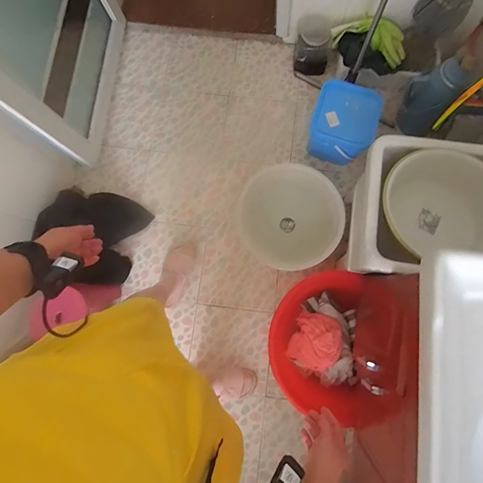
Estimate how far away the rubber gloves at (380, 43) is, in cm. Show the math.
Opposite edges: (331, 29), (405, 55)
True size ~ 32.7 cm
Size in pixels = sqrt((405 - 331)**2 + (55 - 29)**2) = 78 px
Focal length ~ 320 px
Depth = focal length * true size / size in pixels = 320 * 32.7 / 78 = 134.2 cm
